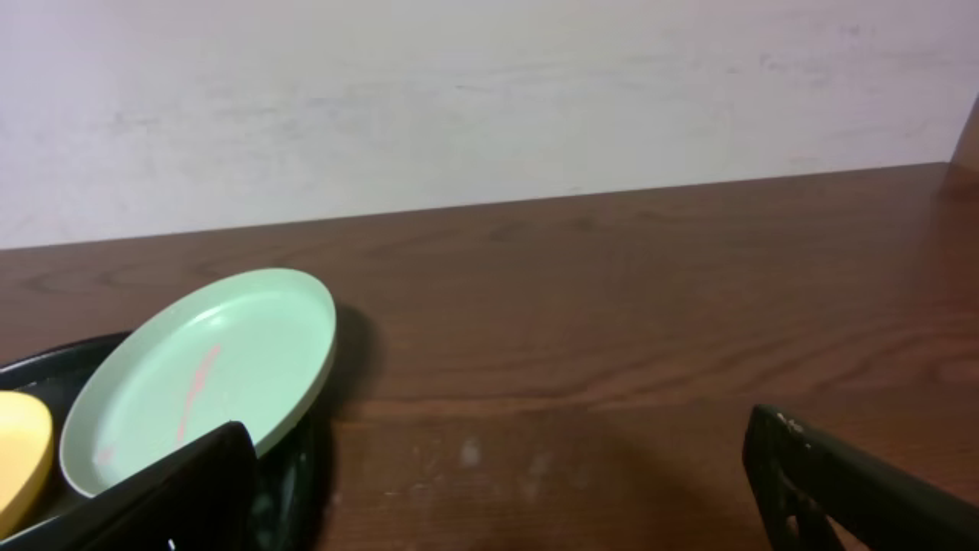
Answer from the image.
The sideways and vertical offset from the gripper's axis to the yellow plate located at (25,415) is 31.3 centimetres to the left and 15.5 centimetres down.
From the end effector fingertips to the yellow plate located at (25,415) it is 39.7 centimetres.
